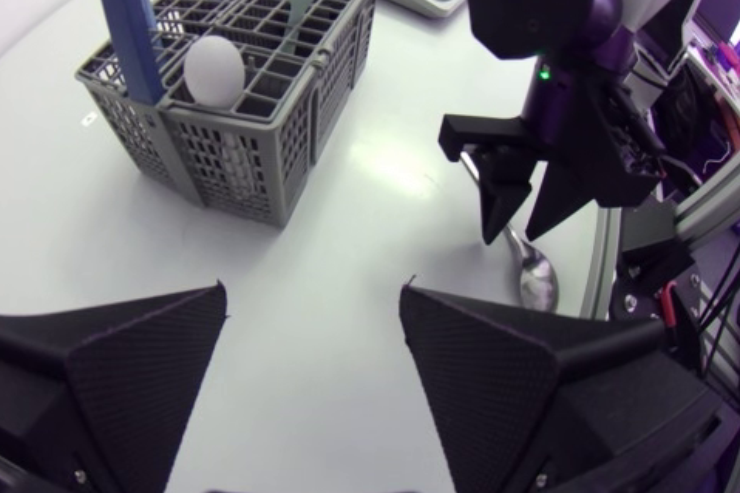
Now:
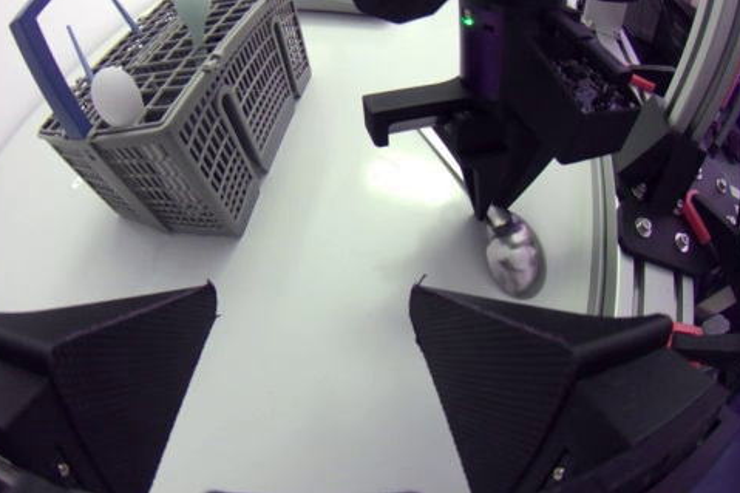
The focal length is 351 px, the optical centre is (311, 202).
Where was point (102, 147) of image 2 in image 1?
[172, 119]
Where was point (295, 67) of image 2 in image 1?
[360, 58]
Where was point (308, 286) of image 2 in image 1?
[348, 292]
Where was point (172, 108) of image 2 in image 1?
[280, 106]
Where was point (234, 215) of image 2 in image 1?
[287, 209]
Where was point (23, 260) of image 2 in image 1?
[17, 198]
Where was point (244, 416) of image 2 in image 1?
[274, 409]
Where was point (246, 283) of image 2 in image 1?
[286, 278]
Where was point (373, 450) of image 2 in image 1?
[387, 448]
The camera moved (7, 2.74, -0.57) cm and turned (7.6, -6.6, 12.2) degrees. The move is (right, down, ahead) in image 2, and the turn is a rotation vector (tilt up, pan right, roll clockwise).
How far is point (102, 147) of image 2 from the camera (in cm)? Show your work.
Match in image 1: (172, 119)
Lens distortion: too large to triangulate
Depth by eye ≈ 18.6 cm
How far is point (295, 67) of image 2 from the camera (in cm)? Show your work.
Match in image 1: (360, 58)
Lens distortion: too large to triangulate
Depth by eye ≈ 31.7 cm
